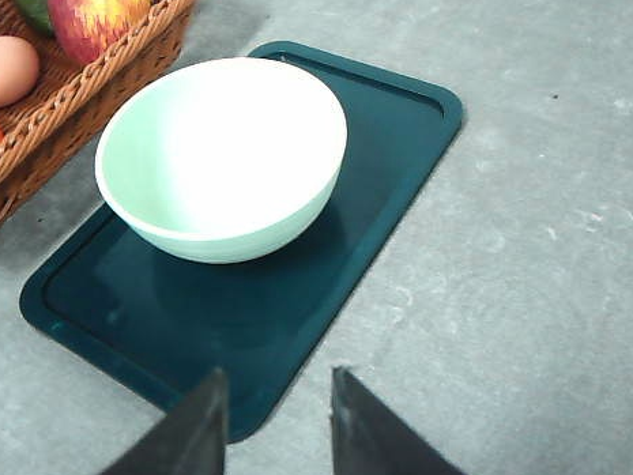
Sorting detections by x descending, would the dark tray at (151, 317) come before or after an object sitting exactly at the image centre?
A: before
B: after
B
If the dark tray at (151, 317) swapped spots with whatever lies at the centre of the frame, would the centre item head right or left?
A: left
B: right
A
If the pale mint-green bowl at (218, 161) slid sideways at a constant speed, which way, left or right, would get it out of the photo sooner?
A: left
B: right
A
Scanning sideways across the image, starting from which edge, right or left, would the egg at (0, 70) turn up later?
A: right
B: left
A
